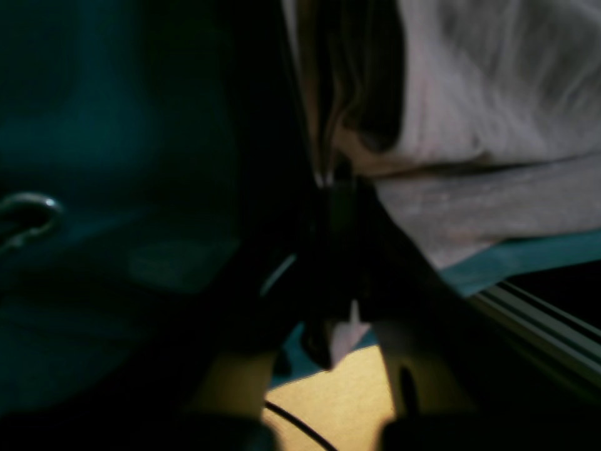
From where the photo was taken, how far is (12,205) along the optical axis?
84 millimetres

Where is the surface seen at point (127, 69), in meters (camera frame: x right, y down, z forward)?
(-0.040, -0.036, 0.084)

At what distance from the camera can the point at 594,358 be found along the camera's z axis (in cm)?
22.1

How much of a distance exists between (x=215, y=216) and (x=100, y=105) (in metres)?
0.037

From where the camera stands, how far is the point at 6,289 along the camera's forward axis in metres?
0.090

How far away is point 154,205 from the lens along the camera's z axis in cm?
9.5

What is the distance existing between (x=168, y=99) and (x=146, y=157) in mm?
15

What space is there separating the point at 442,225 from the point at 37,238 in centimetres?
12.5

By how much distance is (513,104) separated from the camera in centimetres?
12.1

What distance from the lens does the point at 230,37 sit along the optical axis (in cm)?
8.8

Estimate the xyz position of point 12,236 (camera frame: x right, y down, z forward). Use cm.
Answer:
(-6.7, 0.3, 8.6)

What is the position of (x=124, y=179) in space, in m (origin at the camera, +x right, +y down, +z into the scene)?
(-0.043, -0.011, 0.090)

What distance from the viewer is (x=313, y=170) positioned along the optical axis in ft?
0.341

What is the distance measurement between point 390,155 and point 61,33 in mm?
87

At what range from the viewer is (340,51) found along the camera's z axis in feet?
0.316

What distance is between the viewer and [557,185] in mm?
143

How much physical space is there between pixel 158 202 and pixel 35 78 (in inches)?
1.40
